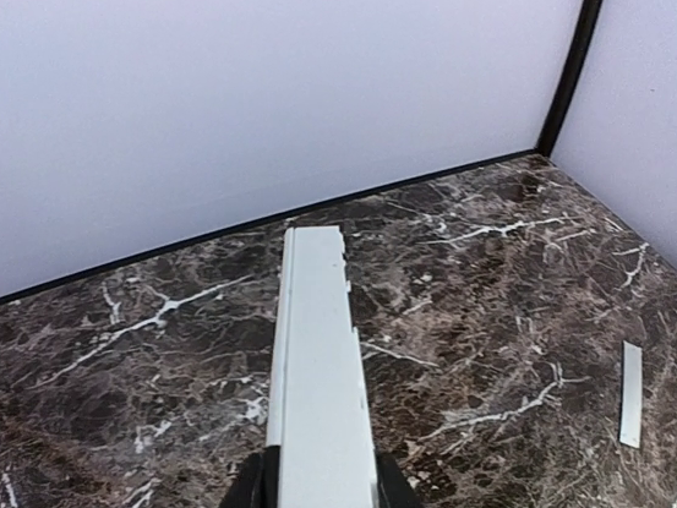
(1) distance camera the spot at <491, 25>
In centimeters, please.
Solution: 56.1 centimetres
(2) How far is the spot at <333, 304> from me, looking through this camera? In centimeters, please.
Solution: 12.3 centimetres
(3) Depth to the spot at <409, 55>, please. In centimeters, please.
Solution: 53.3 centimetres
(4) What's the z-distance of the spot at <279, 217> from the camera? In centimeters, please.
Solution: 57.9 centimetres
(5) The spot at <506, 227> — depth? In centimeters, please.
Solution: 60.6 centimetres
(6) What's the camera depth reading for the spot at <350, 393>? In centimeters, please.
Solution: 9.5 centimetres
